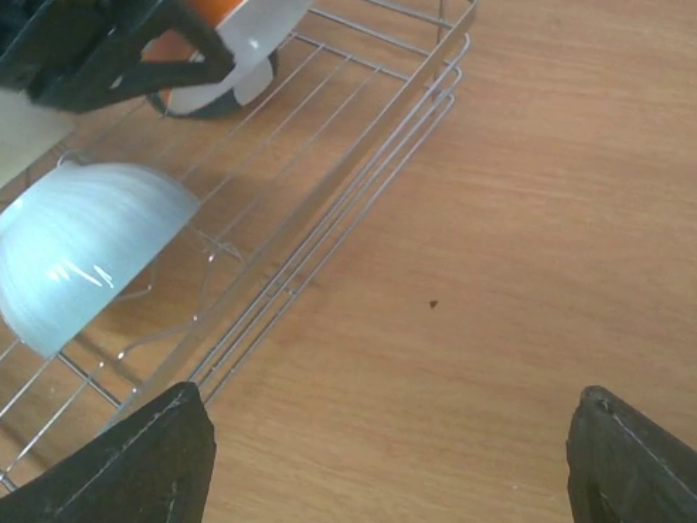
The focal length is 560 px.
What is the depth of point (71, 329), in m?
0.259
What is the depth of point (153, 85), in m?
0.239
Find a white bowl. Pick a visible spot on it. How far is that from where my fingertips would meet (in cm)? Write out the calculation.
Where the fingertips would meet: pixel (390, 416), depth: about 9.5 cm
White bowl: pixel (84, 230), depth: about 26.2 cm
Forward = object depth - fingertip depth = 26.2 - 9.5 = 16.7 cm
Right of the fingertips: about -14.4 cm
Down from the fingertips: about -2.8 cm
Total distance = sqrt(forward^2 + right^2 + down^2) = sqrt(16.7^2 + (-14.4)^2 + (-2.8)^2) = 22.2 cm
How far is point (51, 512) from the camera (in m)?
0.055
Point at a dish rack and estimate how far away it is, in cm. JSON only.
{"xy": [285, 173], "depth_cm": 42.7}
